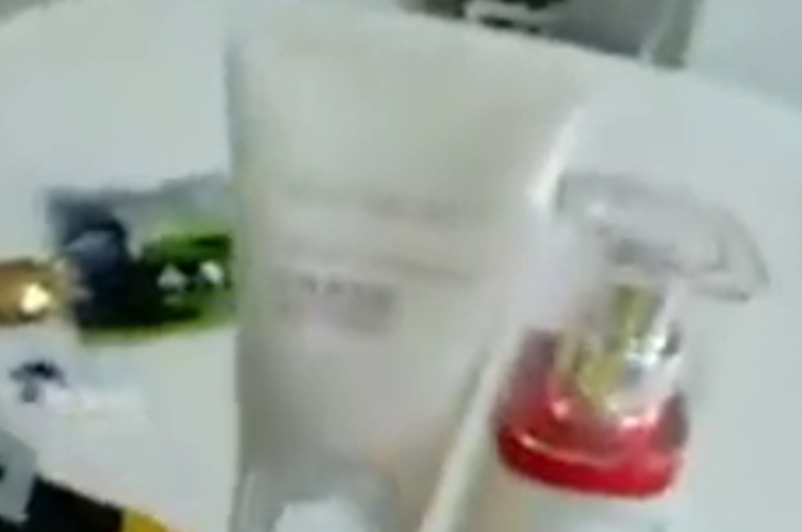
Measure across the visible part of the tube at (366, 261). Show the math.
Real span ≈ 5.1 cm
Opposite edges: (238, 220), (508, 307)
Apparent span = √((508 − 238)² + (307 − 220)²) = 284 px
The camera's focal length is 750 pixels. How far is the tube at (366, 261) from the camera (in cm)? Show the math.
Distance from the camera = focal length × real span ÷ apparent span = 750 × 5.1 ÷ 284 = 13.5 cm
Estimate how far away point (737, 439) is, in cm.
30.9
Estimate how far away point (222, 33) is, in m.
0.842
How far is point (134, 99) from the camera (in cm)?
61.5
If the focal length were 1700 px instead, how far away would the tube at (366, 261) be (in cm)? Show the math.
Distance from the camera = focal length × real span ÷ apparent span = 1700 × 5.1 ÷ 284 = 30.5 cm
